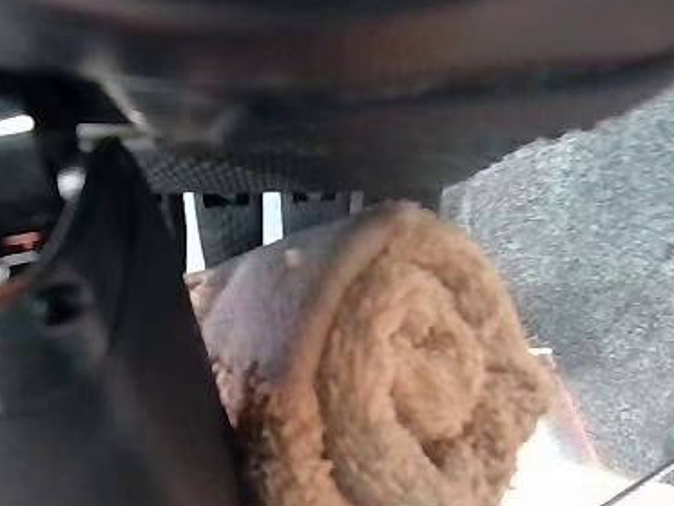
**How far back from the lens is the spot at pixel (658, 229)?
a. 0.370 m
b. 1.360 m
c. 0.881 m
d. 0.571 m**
d. 0.571 m

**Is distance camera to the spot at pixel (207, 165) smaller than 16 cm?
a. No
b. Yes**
b. Yes

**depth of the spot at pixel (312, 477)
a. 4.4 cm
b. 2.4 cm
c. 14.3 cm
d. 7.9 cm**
d. 7.9 cm

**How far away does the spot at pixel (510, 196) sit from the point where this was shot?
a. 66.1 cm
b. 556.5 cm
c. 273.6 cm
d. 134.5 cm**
a. 66.1 cm

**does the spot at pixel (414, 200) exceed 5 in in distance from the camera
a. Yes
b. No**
b. No

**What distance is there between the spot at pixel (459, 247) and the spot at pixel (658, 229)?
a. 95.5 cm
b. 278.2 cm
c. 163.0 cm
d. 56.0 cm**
d. 56.0 cm

